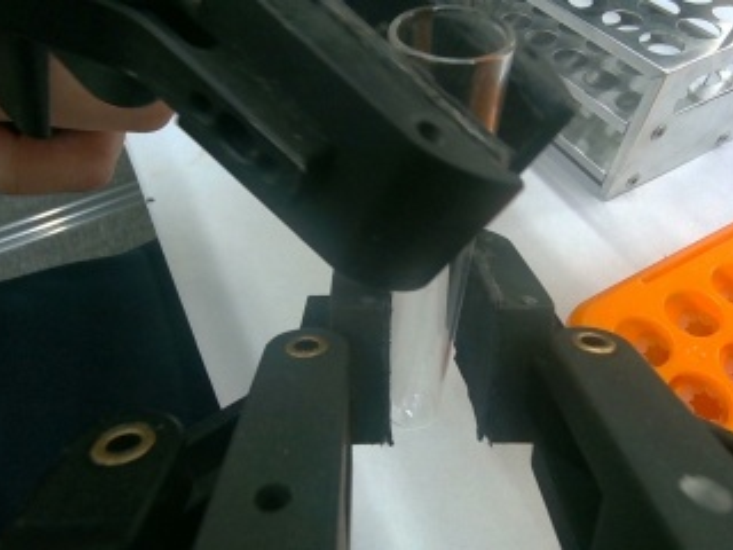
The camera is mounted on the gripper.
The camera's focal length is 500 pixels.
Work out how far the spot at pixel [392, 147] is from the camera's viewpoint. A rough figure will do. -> 5 centimeters
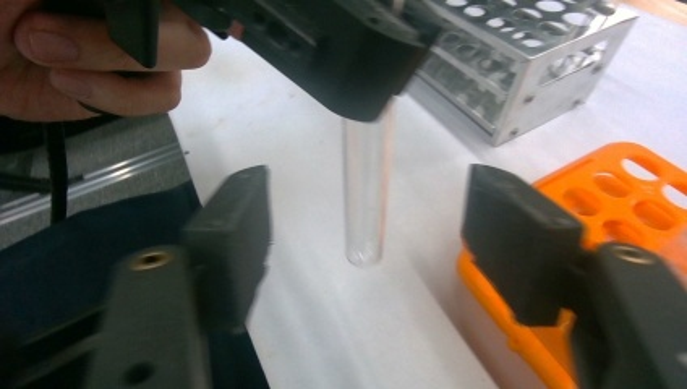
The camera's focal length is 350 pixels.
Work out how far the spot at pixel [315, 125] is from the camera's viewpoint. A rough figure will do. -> 30 centimeters
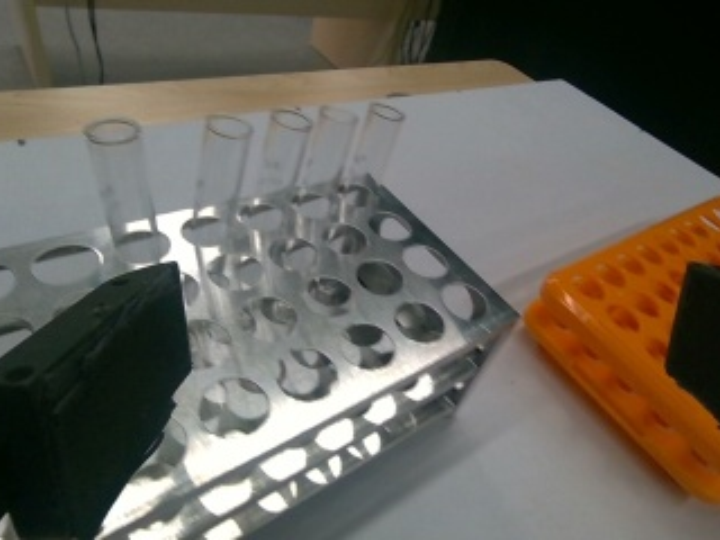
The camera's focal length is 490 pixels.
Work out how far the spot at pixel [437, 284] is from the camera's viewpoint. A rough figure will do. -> 19 centimeters
